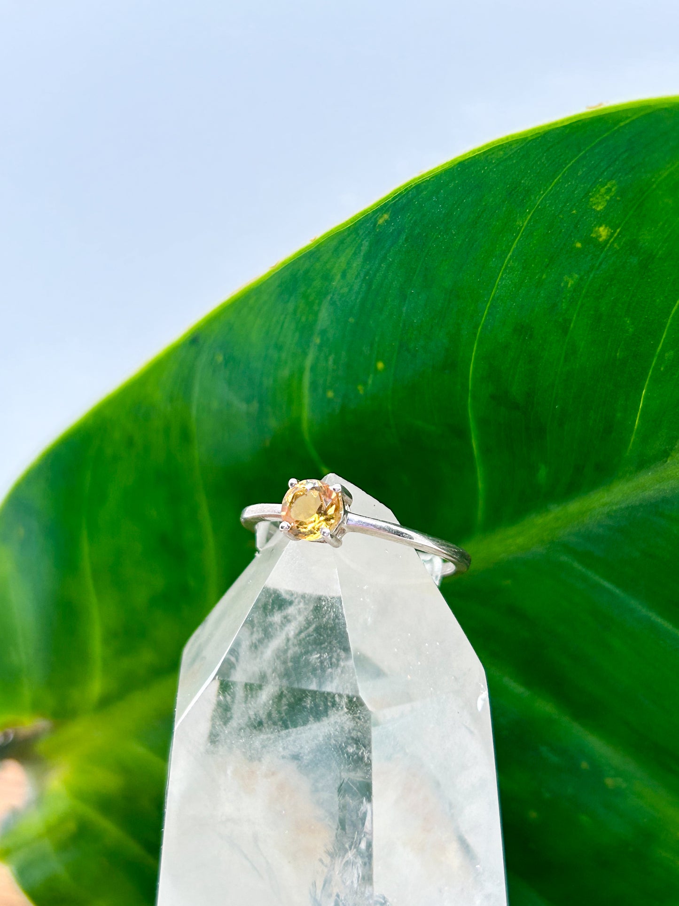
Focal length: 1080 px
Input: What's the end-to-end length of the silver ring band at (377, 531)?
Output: About 0.8 inches
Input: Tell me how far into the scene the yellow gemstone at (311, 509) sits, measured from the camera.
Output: About 3.6 inches
